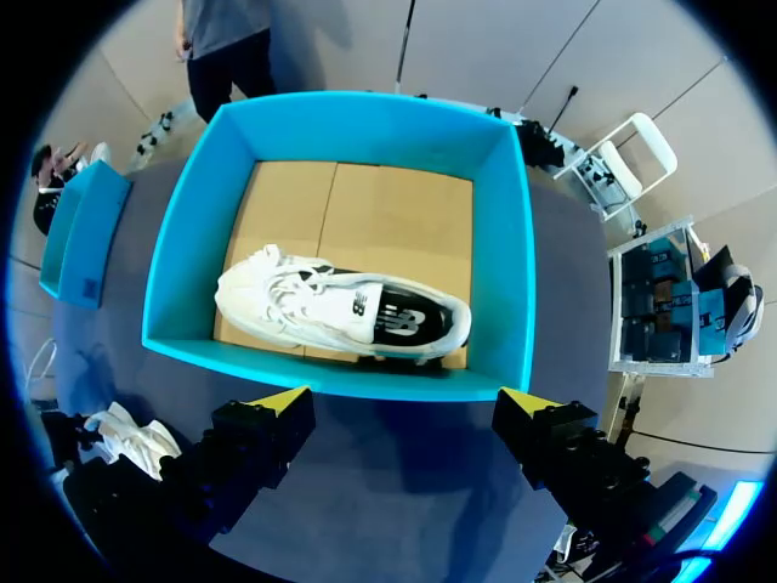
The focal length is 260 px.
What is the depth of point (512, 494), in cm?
30.7
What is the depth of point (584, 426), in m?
0.062
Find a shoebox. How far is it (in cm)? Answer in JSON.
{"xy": [403, 136], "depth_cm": 28.2}
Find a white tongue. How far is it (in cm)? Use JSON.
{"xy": [344, 309], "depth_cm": 21.7}
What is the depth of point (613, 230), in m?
1.425
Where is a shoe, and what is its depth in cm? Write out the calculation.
Location: (289, 300)
Edges: (332, 349), (352, 272)
Size in pixels = sqrt((352 - 332)**2 + (349 - 272)**2) = 80 px
Real size ~ 7.0 cm
Distance = focal length * real size / size in pixels = 260 * 7.0 / 80 = 22.8 cm
